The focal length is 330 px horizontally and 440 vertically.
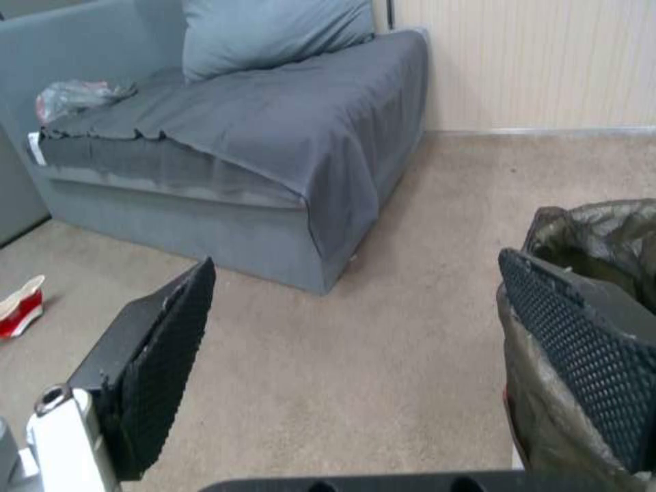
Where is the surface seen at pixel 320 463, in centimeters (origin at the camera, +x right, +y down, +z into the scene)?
(-0.7, 23.1, 49.2)

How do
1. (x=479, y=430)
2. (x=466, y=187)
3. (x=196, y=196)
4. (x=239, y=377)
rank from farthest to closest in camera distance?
(x=466, y=187)
(x=196, y=196)
(x=239, y=377)
(x=479, y=430)

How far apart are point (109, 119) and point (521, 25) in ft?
3.99

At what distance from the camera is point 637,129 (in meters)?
0.97

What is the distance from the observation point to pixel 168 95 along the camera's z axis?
104.8 cm

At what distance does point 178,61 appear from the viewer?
1539 millimetres

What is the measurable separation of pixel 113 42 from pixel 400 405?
1.56m

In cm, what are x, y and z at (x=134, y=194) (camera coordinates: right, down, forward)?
(-54.3, -12.5, 95.3)

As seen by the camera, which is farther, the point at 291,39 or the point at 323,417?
the point at 291,39

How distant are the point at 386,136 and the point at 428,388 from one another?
429 mm

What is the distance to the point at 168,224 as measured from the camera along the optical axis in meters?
0.94

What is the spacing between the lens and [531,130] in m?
1.10

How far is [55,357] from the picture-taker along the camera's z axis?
76.2 cm

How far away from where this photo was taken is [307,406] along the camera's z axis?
1.820ft

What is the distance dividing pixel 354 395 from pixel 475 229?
45.3cm

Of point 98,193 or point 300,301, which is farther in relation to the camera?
point 98,193

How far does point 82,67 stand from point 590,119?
5.893ft

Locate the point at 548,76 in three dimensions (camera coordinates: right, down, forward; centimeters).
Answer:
(67.8, -40.5, 101.1)

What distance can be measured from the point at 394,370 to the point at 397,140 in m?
0.45

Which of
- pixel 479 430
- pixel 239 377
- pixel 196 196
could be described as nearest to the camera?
pixel 479 430

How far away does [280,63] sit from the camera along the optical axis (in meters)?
1.06

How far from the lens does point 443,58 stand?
1134mm
